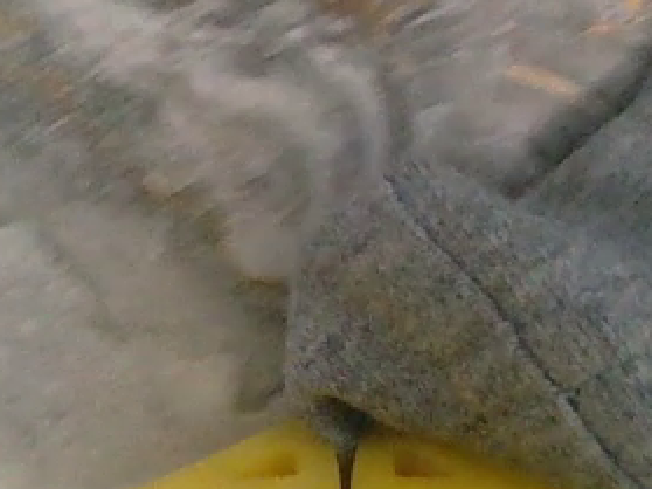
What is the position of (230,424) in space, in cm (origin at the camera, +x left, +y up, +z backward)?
(1.0, -1.8, -9.4)

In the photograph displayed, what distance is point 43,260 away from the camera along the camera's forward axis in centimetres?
8.4

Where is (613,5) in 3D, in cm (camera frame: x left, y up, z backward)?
(-2.6, 2.2, -8.1)

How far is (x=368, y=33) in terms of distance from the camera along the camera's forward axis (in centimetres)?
8.0

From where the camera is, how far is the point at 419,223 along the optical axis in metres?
0.081

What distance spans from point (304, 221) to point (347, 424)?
0.062ft

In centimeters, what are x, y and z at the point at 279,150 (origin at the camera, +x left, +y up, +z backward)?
(0.4, 0.9, -8.3)

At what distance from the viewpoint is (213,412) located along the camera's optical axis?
0.093 m

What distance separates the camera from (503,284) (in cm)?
7.8

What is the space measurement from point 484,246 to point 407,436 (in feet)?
0.065

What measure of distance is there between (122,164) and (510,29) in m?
0.037

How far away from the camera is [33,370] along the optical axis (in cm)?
8.9

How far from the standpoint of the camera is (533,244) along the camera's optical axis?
79 mm

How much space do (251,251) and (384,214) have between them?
0.044ft

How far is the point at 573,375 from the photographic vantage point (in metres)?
0.076

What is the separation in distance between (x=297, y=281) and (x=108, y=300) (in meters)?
0.018

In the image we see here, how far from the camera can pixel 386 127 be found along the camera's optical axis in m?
0.083
